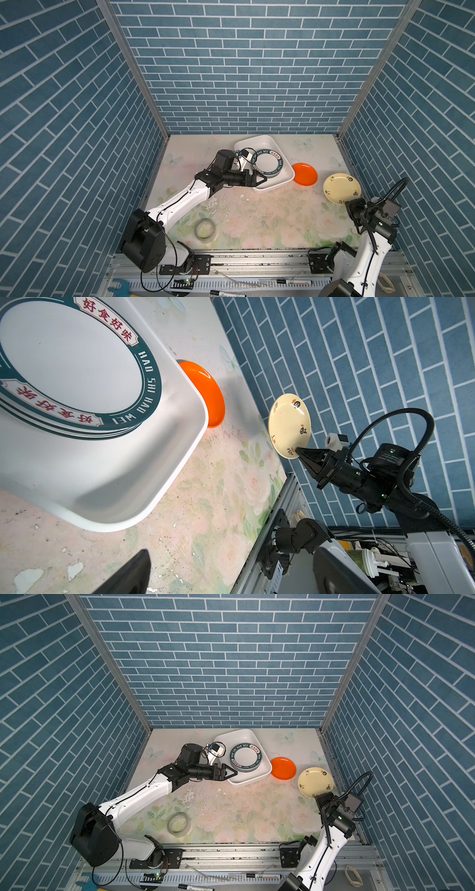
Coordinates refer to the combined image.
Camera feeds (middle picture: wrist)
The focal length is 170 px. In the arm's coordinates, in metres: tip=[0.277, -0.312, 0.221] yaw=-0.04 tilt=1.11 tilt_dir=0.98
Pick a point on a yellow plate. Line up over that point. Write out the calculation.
Yellow plate: pixel (288, 425)
Going straight down, the gripper lands at: (115, 545)
Gap right in the image ≈ 0.287 m
Gap up in the image ≈ 0.248 m
Image right, in the arm's axes = (cos(yaw), sin(yaw)) = (cos(-0.04), sin(-0.04)) = (0.999, -0.040)
Image up, in the arm's axes = (-sin(yaw), cos(yaw)) = (0.040, 0.999)
Move = gap right × image right + gap up × image up = 0.287 × (0.999, -0.040) + 0.248 × (0.040, 0.999) = (0.297, 0.236) m
Goal = tip + move = (0.277, -0.312) + (0.297, 0.236) = (0.574, -0.076) m
Length of the move = √(0.297² + 0.236²) = 0.379 m
Already lined up (within 0.02 m)? 0.379 ≥ 0.02, so no
